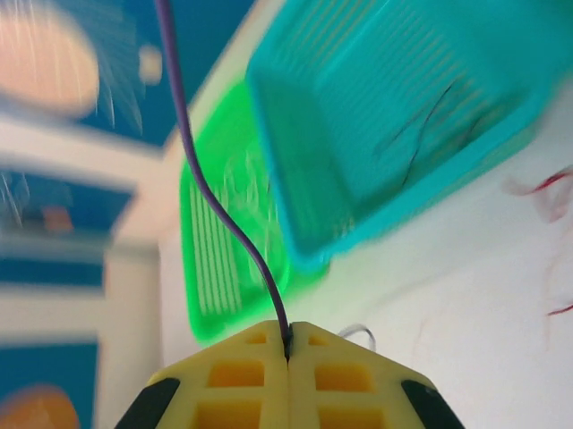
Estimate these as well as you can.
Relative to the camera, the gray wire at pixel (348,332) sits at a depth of 416 mm.
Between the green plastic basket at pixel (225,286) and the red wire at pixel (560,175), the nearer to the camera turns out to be the red wire.
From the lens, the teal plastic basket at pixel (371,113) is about 445 mm away.
